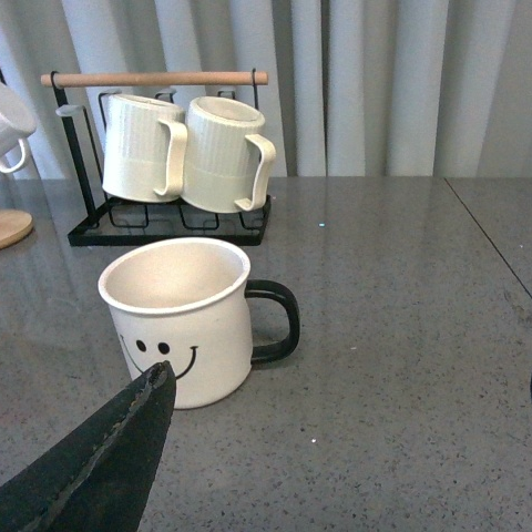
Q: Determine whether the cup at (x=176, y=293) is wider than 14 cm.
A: no
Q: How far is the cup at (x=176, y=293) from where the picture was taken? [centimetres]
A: 33.5 cm
